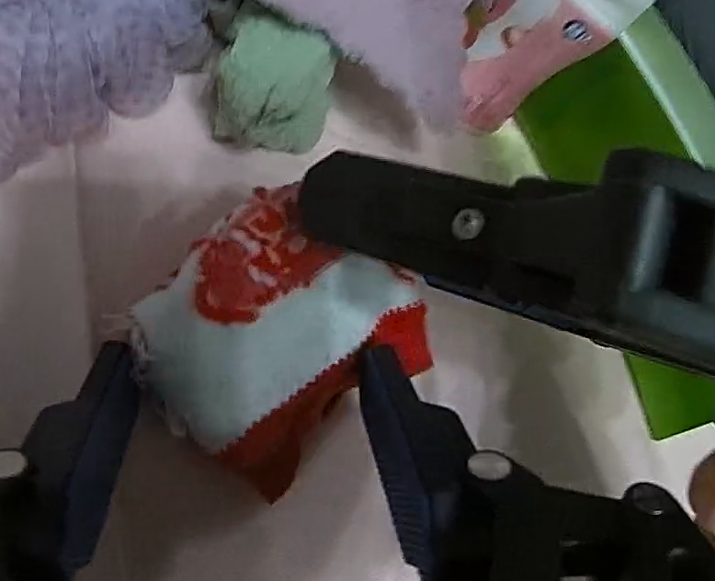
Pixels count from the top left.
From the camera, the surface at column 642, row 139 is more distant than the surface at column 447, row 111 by 38 millimeters.
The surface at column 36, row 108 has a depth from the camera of 111 millimeters.
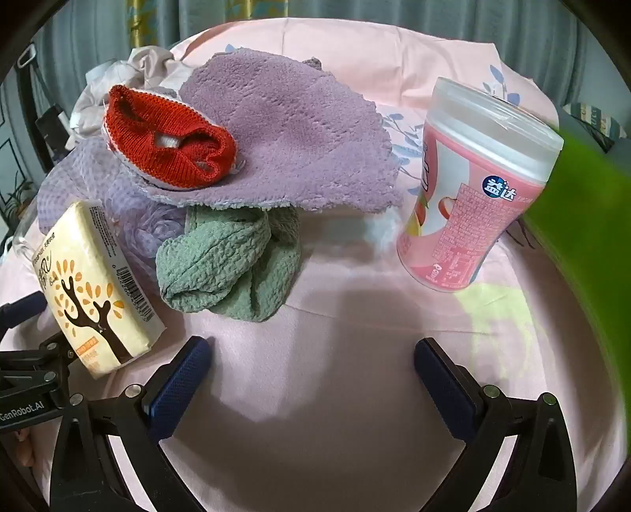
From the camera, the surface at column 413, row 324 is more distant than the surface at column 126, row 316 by 34 millimeters.
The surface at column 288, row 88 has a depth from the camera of 97 millimeters.
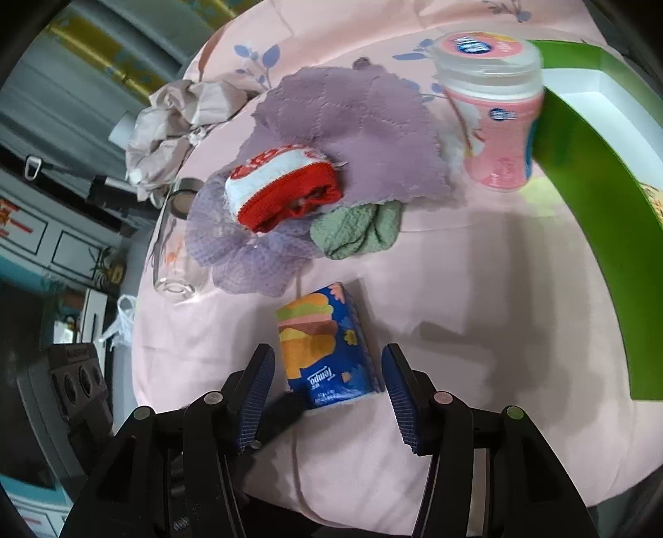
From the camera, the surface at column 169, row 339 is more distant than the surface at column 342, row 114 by 133 millimeters.
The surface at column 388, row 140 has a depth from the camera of 141 millimeters.
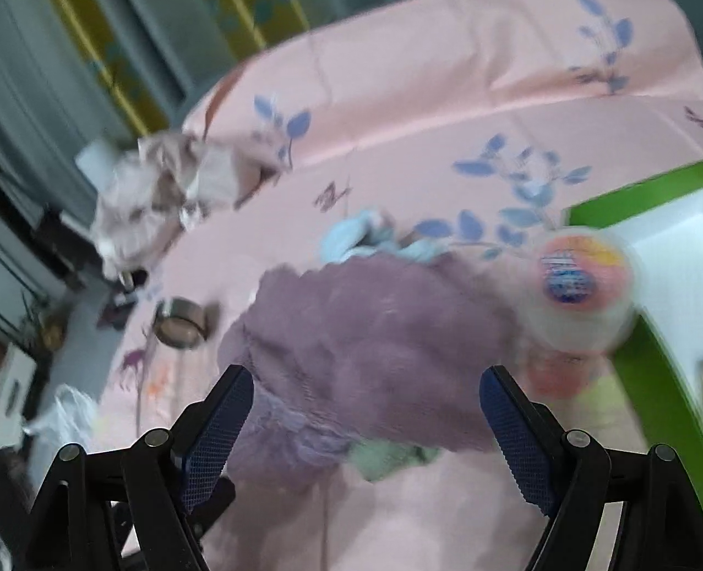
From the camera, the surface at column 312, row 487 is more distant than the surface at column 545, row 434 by 150 millimeters.
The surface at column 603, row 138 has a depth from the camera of 305 millimeters.
